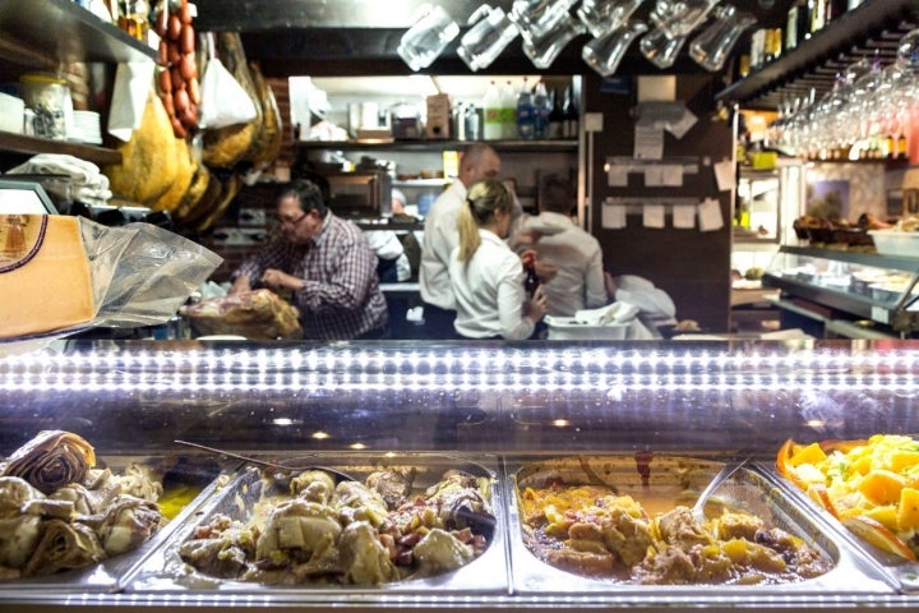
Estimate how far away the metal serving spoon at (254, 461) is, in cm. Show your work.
Opposite edges: (176, 444), (353, 477)
Physical span across the view ~ 38.0 cm
Span in the image = sqrt((353 - 176)**2 + (477 - 444)**2) = 180 px
Focal length ~ 860 px
Distance = focal length * physical span / span in the image = 860 * 38.0 / 180 = 181.6 cm
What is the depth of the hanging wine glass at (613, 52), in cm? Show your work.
Opposite edges: (640, 21), (599, 75)
Physical span across the view ~ 30.5 cm
Span in the image = sqrt((640 - 599)**2 + (75 - 21)**2) = 68 px
Distance = focal length * physical span / span in the image = 860 * 30.5 / 68 = 385.7 cm
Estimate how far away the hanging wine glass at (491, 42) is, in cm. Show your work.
Opposite edges: (507, 13), (462, 60)
Physical span across the view ~ 29.1 cm
Span in the image = sqrt((507 - 462)**2 + (60 - 13)**2) = 65 px
Distance = focal length * physical span / span in the image = 860 * 29.1 / 65 = 385.0 cm
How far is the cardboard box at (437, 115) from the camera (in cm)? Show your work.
Opposite edges: (439, 93), (438, 138)
Physical span across the view ~ 36.0 cm
Span in the image = sqrt((439 - 438)**2 + (138 - 93)**2) = 45 px
Distance = focal length * physical span / span in the image = 860 * 36.0 / 45 = 688.0 cm
